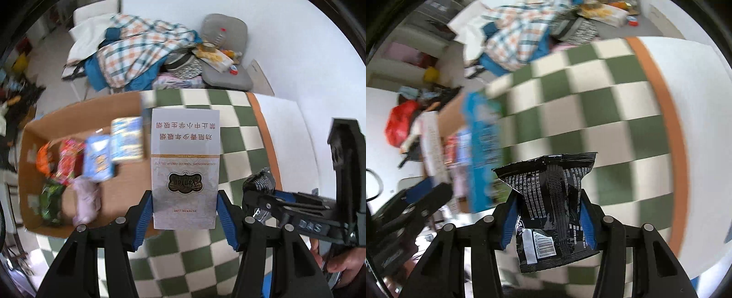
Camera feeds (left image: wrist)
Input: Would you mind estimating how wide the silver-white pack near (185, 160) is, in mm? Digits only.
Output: 62
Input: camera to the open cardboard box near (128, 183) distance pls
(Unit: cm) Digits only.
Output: 29.9
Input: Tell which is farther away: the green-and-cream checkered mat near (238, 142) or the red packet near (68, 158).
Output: green-and-cream checkered mat
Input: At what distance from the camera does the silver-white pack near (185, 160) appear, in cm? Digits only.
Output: 12.2
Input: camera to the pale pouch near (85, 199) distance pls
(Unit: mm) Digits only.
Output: 235
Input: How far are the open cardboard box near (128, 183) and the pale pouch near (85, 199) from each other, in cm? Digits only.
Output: 10.8
